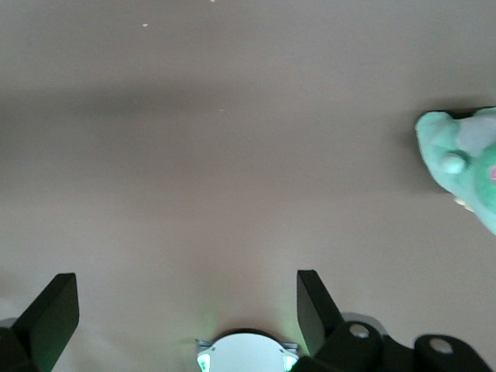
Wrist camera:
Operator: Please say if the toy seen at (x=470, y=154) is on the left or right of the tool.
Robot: right
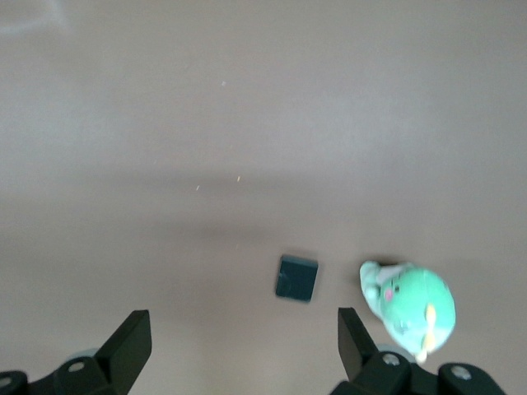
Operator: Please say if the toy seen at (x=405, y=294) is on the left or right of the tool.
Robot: right
